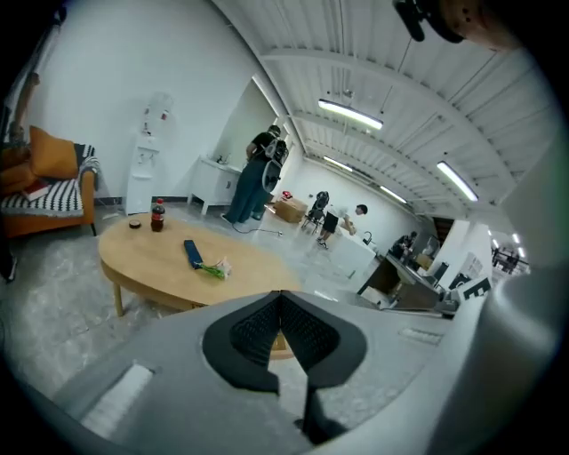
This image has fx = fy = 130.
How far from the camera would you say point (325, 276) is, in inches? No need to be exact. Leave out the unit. 74
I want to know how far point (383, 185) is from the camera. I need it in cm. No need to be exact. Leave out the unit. 416
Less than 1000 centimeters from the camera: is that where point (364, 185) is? Yes
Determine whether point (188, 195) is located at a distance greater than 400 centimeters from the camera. No
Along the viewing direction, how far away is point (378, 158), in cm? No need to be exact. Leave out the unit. 325
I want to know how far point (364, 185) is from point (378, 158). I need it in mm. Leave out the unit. 1436
